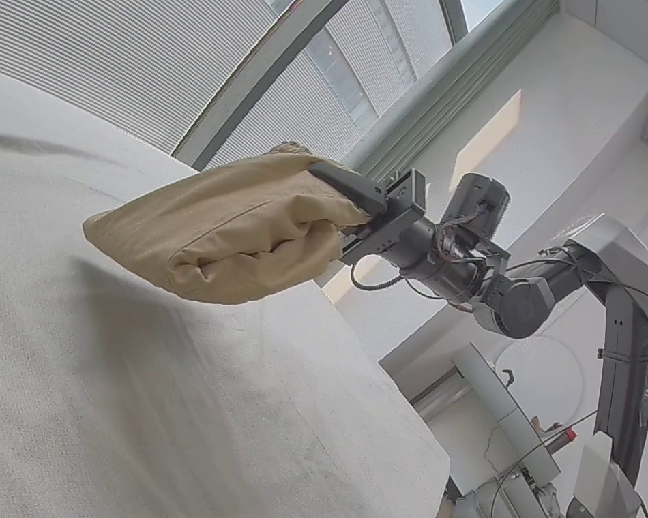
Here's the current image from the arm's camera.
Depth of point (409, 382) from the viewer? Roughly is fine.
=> 2583 millimetres
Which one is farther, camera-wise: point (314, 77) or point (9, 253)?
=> point (314, 77)
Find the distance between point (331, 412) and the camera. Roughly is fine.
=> 580 millimetres
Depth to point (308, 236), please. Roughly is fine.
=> 271 millimetres
